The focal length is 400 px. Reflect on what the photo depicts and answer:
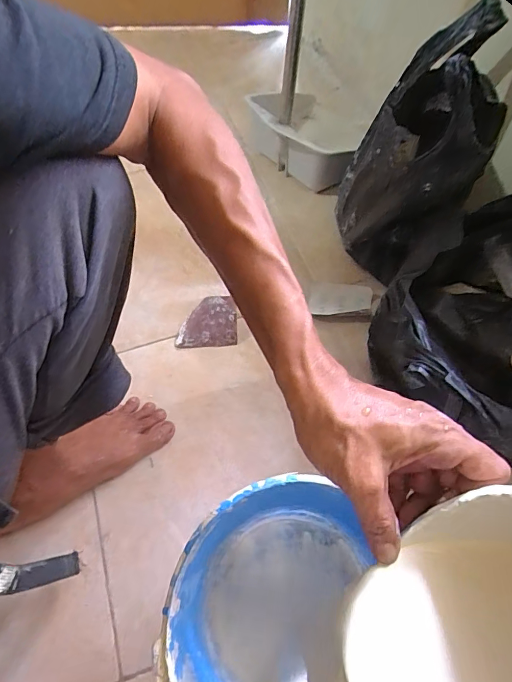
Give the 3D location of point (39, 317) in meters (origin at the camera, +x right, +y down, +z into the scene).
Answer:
(-0.146, -0.016, 0.277)

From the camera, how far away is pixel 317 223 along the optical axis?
73.6 centimetres

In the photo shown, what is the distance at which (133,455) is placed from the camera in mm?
524

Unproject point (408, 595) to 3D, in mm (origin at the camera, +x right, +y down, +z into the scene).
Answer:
(94, 156, 240)

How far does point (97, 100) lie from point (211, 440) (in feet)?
1.382

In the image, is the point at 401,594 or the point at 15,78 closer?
the point at 15,78

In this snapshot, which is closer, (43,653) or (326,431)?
(326,431)

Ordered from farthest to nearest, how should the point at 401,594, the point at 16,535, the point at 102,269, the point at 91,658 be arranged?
the point at 16,535
the point at 91,658
the point at 102,269
the point at 401,594

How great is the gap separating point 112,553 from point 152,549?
49 millimetres

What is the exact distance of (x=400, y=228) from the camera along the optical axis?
582mm

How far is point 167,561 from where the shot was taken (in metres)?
0.484

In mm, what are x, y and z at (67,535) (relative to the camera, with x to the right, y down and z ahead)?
(-232, 241, 498)

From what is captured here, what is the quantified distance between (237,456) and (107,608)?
0.737 ft

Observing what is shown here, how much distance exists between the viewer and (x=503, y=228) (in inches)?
18.35

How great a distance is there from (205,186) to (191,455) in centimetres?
37.7

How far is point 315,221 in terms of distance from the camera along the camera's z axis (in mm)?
741

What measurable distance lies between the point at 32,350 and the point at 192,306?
37.1cm

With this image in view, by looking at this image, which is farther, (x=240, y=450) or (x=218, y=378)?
(x=218, y=378)

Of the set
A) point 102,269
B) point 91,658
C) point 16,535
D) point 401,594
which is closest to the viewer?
point 401,594

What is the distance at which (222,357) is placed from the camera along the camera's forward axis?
0.620 meters

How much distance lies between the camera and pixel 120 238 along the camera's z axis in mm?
313

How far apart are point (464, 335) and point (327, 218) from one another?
0.367 meters

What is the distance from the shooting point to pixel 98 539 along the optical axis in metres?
0.496
